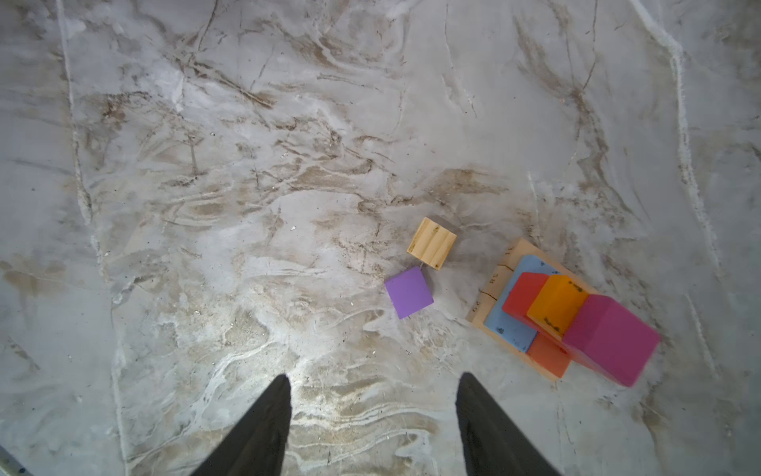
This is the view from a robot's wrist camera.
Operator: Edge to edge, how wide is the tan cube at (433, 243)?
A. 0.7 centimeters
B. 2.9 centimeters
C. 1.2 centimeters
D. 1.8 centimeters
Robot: B.
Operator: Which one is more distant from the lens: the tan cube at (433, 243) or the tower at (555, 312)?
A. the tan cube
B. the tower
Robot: A.
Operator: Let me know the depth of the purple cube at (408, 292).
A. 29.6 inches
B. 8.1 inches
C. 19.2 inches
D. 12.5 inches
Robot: B.
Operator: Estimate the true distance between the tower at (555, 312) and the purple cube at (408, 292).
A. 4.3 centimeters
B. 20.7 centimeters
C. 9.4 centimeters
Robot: C.
